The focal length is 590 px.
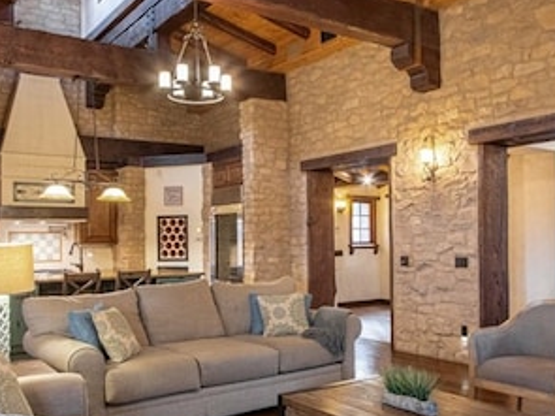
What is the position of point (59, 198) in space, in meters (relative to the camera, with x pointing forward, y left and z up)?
(8.78, 3.18, 0.13)

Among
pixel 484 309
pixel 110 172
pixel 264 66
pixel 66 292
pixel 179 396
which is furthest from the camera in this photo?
pixel 110 172

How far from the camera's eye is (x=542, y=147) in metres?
7.05

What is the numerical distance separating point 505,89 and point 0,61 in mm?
5086

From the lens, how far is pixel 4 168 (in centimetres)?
852

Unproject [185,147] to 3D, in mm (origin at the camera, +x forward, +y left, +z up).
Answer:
(10326, 1585, 1044)

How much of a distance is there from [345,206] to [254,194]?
354 cm

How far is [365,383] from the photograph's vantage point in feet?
10.8

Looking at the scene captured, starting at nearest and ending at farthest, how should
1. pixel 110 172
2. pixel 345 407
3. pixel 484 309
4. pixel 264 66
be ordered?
pixel 345 407, pixel 484 309, pixel 264 66, pixel 110 172

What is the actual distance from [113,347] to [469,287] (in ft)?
11.2

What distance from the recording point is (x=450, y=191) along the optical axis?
5834 mm

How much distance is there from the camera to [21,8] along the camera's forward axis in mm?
9064

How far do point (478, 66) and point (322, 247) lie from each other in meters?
3.22

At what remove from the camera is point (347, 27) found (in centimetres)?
518

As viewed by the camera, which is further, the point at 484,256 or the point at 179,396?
the point at 484,256

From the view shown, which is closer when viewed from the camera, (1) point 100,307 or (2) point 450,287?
(1) point 100,307

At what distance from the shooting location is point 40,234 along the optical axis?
9724 millimetres

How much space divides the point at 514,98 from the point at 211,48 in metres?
4.57

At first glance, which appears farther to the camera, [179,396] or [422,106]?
[422,106]

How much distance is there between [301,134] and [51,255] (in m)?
4.77

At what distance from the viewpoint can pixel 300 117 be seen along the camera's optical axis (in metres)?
7.98

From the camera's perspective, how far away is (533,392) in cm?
357

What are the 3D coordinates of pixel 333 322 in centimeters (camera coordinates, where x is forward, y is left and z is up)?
(463, -45, -91)
